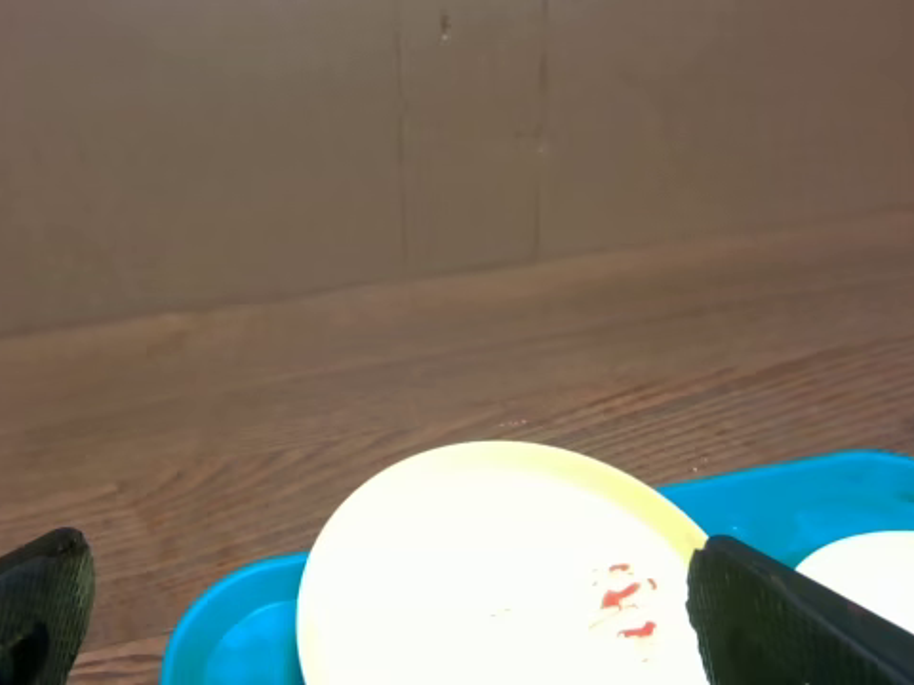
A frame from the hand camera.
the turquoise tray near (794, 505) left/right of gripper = right
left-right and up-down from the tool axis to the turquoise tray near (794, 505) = 0.217 m right, 0.151 m down
